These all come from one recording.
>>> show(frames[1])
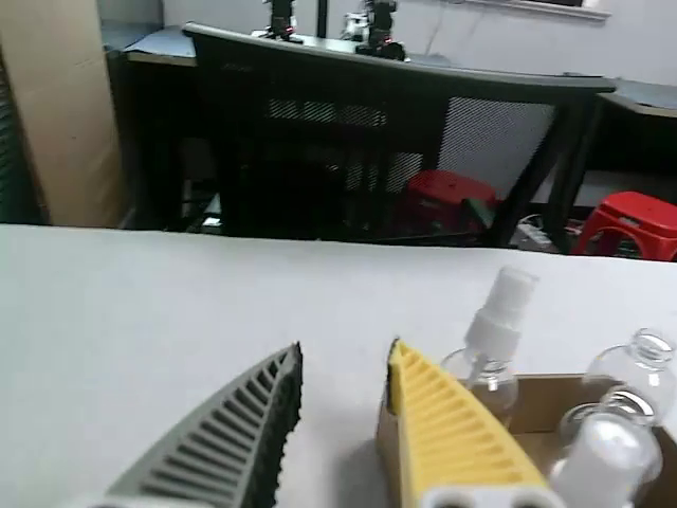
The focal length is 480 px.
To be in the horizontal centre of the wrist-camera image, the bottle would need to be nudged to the left.
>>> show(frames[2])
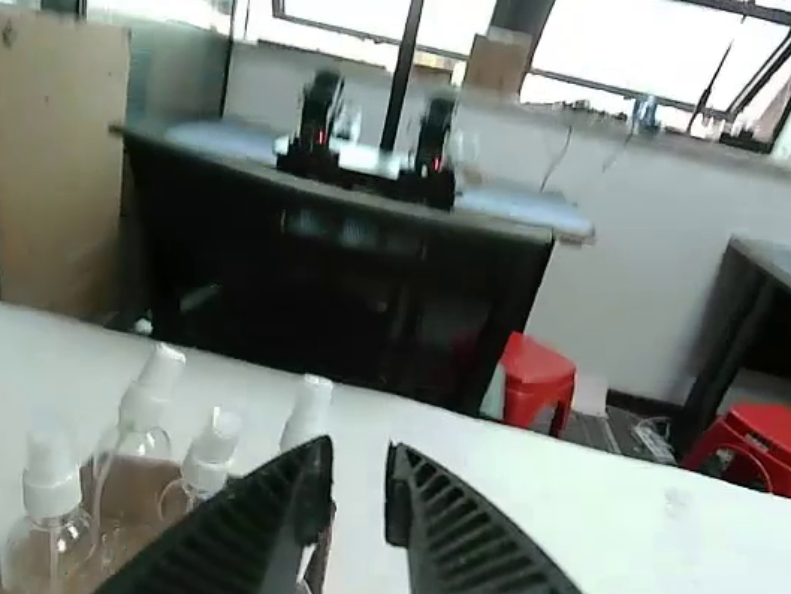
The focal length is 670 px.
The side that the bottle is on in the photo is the left.
